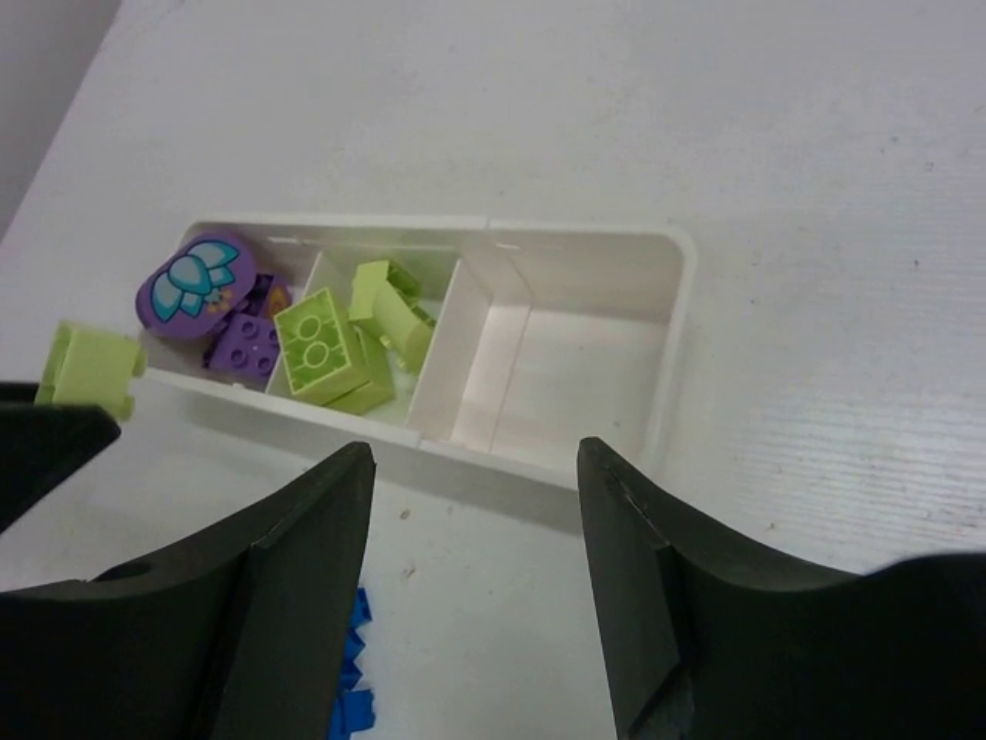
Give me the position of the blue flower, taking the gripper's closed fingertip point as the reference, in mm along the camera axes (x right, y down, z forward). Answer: (-150, -67, 162)
